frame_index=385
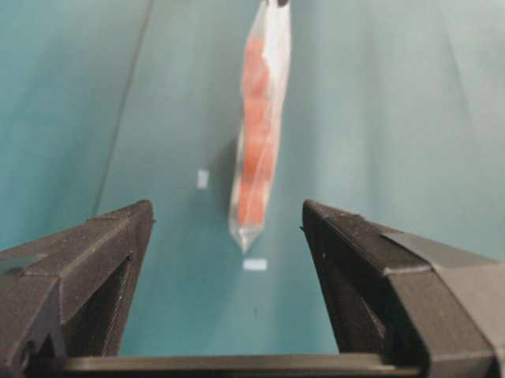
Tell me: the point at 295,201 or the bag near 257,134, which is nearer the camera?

the bag near 257,134

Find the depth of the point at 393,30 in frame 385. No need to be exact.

18 inches

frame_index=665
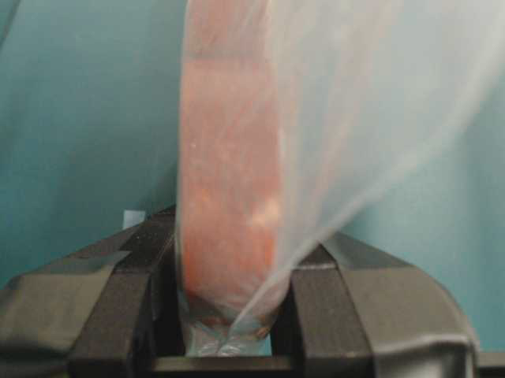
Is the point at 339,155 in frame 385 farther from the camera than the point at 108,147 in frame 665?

yes

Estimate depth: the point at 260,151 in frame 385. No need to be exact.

12 inches

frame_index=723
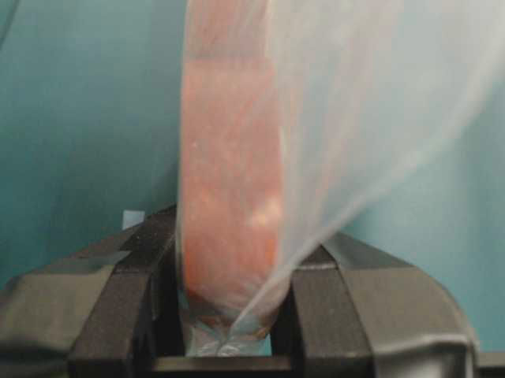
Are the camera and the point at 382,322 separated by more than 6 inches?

no

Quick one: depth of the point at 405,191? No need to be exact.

7 inches

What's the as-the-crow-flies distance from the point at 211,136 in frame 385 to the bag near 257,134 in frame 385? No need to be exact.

3 inches

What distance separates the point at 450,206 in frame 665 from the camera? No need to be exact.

6 inches

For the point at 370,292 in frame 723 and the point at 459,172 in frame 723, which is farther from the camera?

the point at 459,172 in frame 723

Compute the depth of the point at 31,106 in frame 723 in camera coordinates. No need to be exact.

6 inches

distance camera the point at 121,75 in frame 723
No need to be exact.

6 inches

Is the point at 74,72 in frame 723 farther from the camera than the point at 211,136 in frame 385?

no

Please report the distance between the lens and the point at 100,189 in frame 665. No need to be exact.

6 inches

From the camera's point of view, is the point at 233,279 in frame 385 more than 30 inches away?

no

